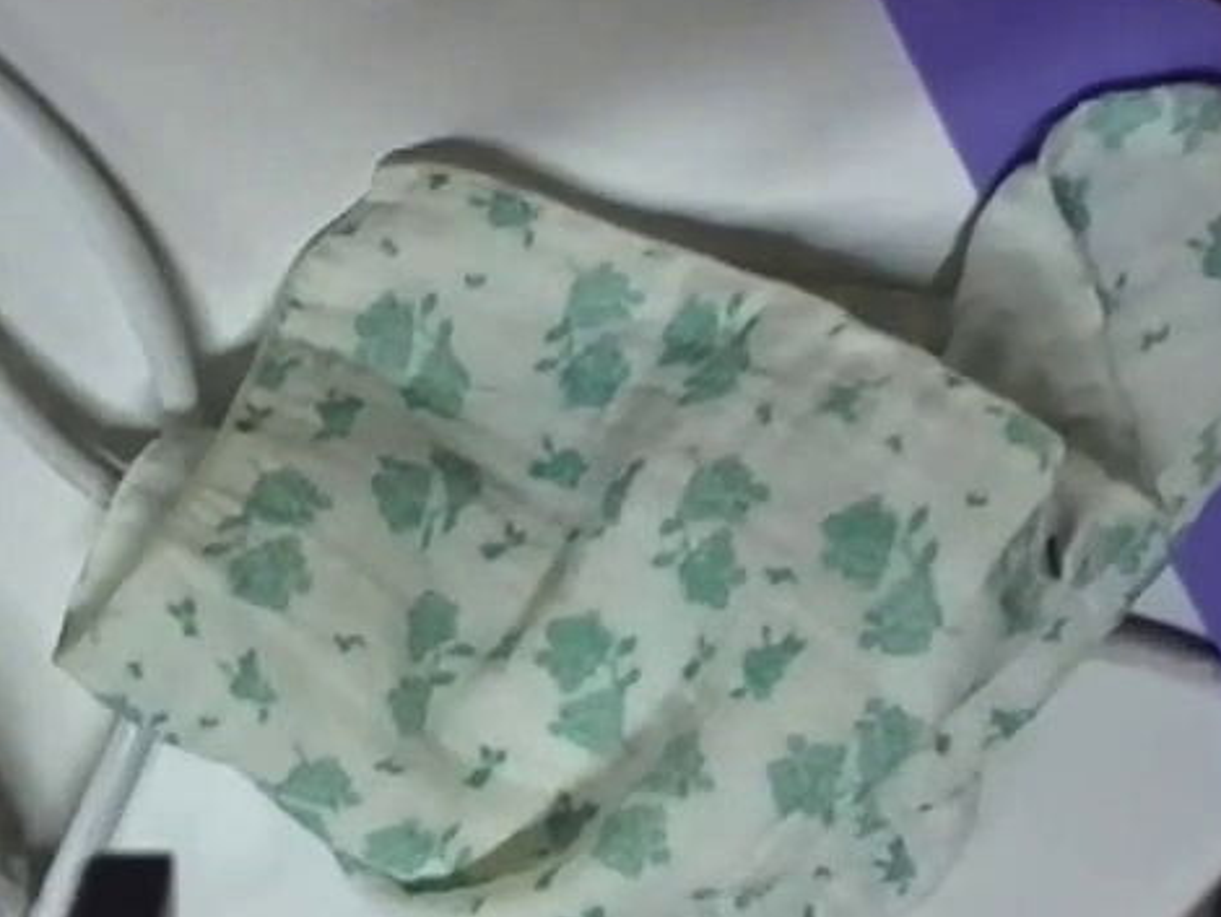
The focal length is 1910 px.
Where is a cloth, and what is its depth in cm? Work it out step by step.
Position in the image: (591, 580)
Edges: (385, 160), (1068, 674)
Span in pixels = sqrt((1068 - 385)^2 + (674 - 160)^2) = 855 px
True span ≈ 15.9 cm
Depth = focal length * true span / span in pixels = 1910 * 15.9 / 855 = 35.5 cm
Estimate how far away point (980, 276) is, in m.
0.344
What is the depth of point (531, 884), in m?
0.339
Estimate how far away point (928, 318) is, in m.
0.353
